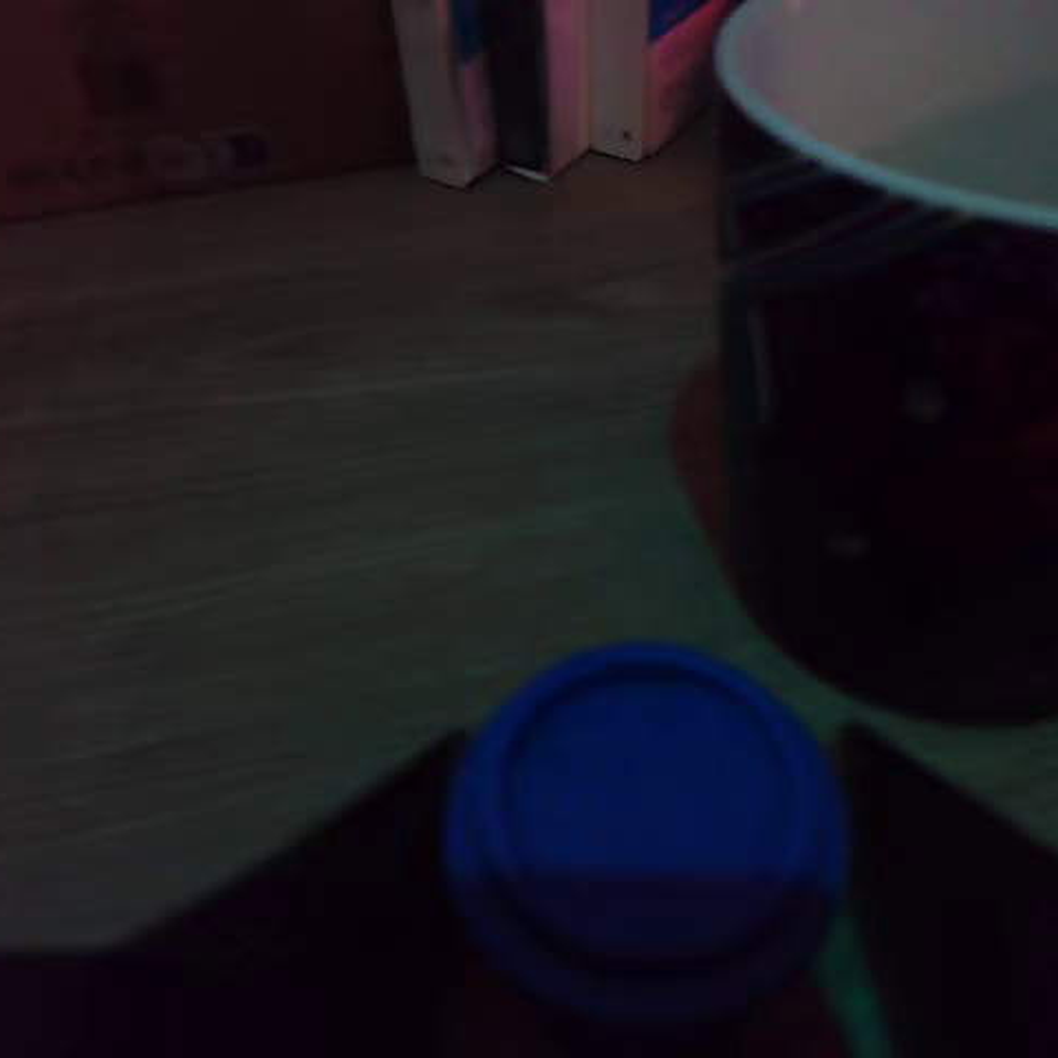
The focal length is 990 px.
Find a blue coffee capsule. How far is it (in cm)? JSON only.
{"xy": [649, 807], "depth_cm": 9.0}
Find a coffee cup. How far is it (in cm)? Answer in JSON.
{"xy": [981, 441], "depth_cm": 10.3}
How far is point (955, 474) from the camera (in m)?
0.107
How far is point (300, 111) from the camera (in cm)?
25.4
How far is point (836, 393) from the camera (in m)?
0.110
